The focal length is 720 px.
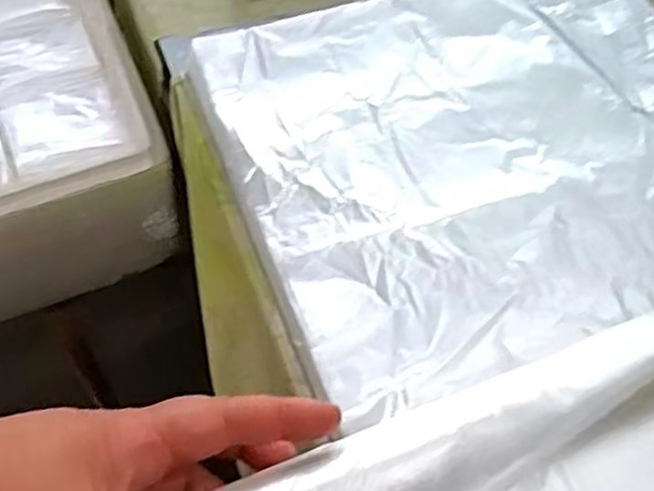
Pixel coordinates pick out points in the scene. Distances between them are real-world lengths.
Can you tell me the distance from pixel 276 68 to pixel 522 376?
24.3 centimetres

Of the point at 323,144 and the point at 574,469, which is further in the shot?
the point at 323,144

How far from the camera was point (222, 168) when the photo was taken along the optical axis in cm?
42.3

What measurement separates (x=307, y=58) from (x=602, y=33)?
0.196m

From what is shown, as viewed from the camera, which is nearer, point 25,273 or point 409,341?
point 409,341

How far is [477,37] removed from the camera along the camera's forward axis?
18.57 inches

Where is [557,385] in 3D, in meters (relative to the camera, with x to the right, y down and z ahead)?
(0.099, 0.060, 0.320)

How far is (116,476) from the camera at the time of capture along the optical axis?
0.253m

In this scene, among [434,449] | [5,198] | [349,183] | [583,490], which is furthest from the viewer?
[5,198]

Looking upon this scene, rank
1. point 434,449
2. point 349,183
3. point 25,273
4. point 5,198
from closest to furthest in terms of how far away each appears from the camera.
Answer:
point 434,449
point 349,183
point 5,198
point 25,273

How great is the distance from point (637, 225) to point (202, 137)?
257mm

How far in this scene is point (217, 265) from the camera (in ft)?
1.411

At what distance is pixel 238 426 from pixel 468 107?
0.847 ft

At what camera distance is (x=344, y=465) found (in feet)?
0.944

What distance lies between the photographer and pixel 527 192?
41.8 cm

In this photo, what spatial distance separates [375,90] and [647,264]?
0.183 m

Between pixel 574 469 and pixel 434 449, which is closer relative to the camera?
pixel 434 449

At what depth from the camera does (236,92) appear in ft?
1.438

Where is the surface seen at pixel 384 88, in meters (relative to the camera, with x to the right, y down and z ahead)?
(0.035, -0.098, 0.448)

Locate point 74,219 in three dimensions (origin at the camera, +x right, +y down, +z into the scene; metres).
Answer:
(-0.179, -0.018, 0.496)

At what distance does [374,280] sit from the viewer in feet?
1.261

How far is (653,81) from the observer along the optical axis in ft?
1.517

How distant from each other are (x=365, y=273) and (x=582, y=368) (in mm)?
116
